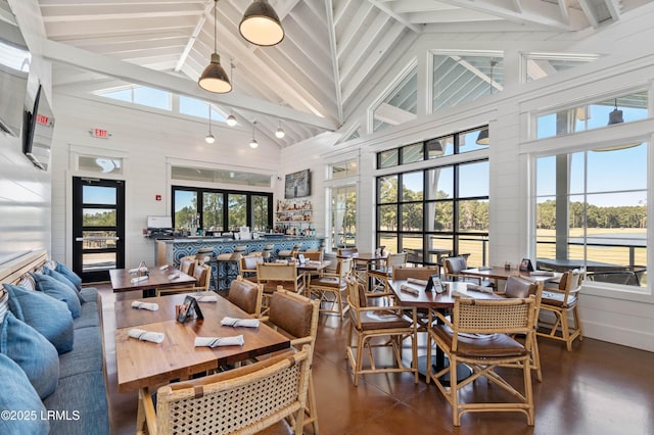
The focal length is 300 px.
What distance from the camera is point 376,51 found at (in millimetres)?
6164

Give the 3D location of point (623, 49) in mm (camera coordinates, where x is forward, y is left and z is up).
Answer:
(3602, -3515, 1991)

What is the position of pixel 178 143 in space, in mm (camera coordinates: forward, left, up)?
(8055, 3938, 1962)

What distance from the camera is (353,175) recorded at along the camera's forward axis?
24.3 feet

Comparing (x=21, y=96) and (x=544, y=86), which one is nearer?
(x=21, y=96)

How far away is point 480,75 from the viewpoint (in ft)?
16.8

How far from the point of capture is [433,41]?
555cm

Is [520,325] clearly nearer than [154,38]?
Yes

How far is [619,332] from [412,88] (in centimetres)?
501

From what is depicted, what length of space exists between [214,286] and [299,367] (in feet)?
18.4

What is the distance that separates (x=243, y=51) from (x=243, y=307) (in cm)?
641

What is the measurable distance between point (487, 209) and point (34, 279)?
5684mm

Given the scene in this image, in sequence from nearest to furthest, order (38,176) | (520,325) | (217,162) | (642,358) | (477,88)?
1. (520,325)
2. (642,358)
3. (38,176)
4. (477,88)
5. (217,162)

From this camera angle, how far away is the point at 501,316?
7.04 ft

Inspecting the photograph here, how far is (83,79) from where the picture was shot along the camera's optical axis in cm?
641

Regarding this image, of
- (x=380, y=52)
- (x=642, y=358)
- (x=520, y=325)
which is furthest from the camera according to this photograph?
(x=380, y=52)

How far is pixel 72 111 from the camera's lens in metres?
6.72

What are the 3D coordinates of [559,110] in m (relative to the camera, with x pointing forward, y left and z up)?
(4.16, -3.18, 1.46)

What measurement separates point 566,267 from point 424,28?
4.69 m

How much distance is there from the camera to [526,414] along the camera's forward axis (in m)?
2.15

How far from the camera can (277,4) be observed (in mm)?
5367

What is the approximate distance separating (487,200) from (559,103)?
1606 mm

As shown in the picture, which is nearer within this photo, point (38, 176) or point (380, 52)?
point (38, 176)
